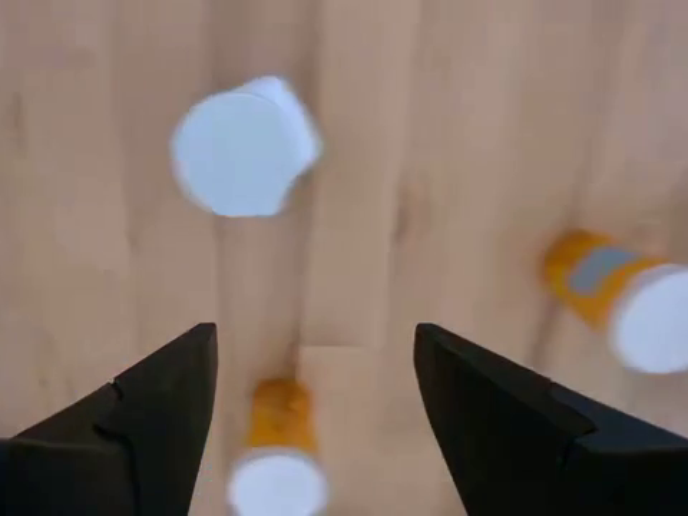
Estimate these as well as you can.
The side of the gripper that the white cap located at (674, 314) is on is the right.
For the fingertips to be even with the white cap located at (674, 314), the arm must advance 6 centimetres.
